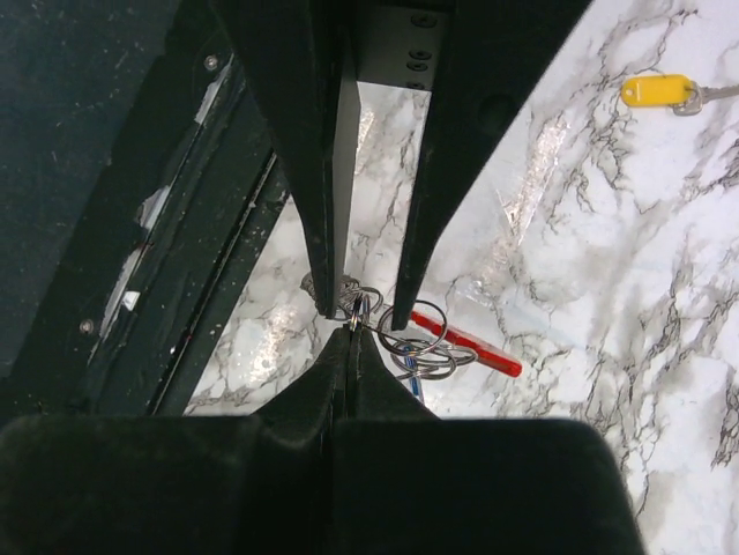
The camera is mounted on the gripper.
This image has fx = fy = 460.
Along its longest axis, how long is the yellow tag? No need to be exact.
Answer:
around 50 millimeters
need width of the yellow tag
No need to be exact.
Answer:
around 23 millimeters
